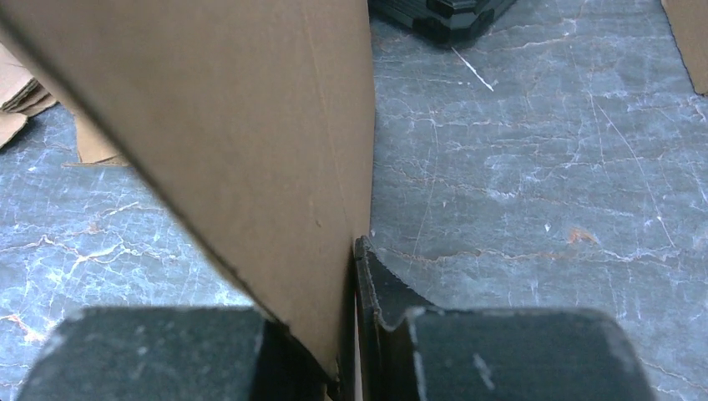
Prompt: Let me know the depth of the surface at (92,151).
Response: 340 millimeters

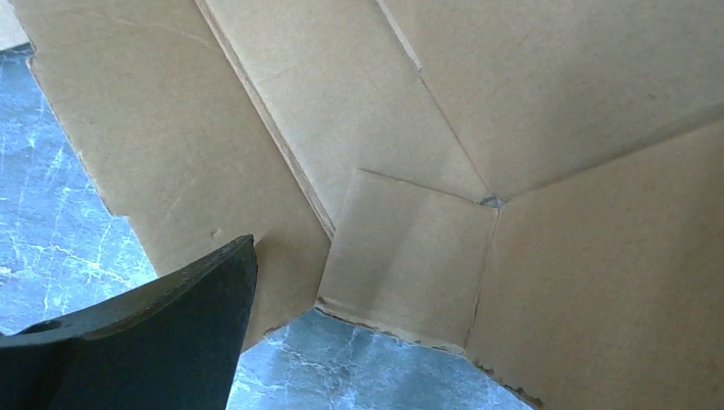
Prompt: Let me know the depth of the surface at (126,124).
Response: 162 millimeters

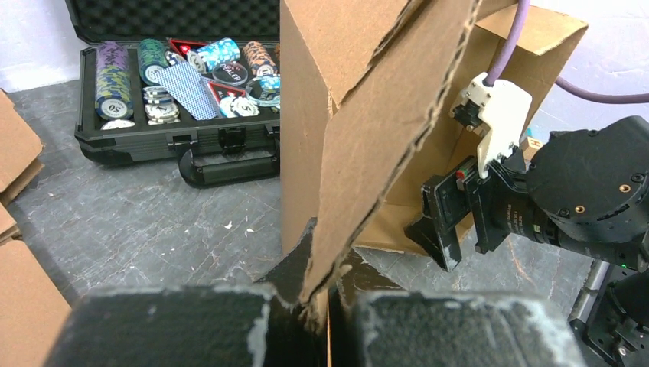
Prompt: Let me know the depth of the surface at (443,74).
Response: 61 millimeters

